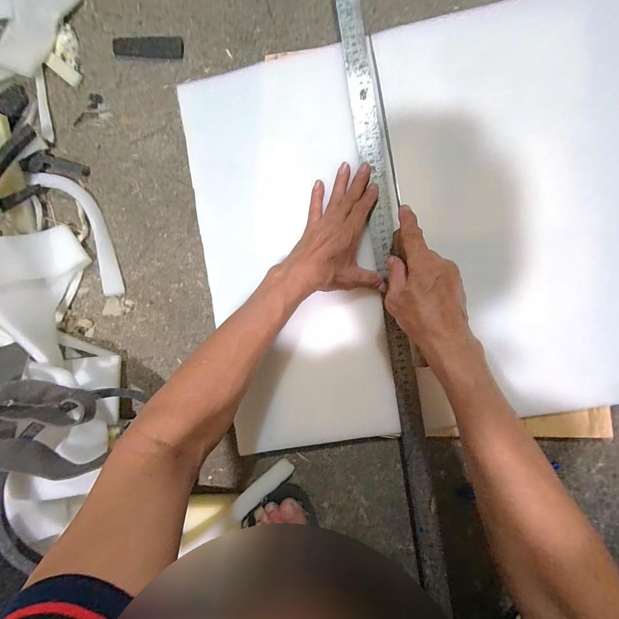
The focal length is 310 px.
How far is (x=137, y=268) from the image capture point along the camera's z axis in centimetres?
47.0

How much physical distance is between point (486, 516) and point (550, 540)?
0.048m

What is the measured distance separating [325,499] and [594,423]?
37.0 centimetres

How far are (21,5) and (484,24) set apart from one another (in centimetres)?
64.7

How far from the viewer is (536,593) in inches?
9.17

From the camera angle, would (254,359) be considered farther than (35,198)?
No

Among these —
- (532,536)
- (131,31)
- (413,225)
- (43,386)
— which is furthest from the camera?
(131,31)

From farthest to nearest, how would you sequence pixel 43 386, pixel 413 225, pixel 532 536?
pixel 43 386 → pixel 413 225 → pixel 532 536

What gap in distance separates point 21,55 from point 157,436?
60.1 centimetres

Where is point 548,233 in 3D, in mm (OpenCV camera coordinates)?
(300, -95, 396)

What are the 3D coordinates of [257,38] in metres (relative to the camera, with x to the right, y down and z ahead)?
(-0.073, -0.381, 0.443)

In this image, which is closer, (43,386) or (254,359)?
(254,359)

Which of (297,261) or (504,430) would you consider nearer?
(504,430)

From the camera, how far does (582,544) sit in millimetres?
223

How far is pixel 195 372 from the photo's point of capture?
28.8 cm

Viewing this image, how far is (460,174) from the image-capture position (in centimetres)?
40.4

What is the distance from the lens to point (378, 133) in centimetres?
40.4

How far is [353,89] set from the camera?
407 millimetres

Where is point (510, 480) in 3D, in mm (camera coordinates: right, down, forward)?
(159, 135, 249)

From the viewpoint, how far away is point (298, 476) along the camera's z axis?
0.460 metres

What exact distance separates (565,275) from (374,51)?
37.5 cm

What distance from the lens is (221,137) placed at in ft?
1.412
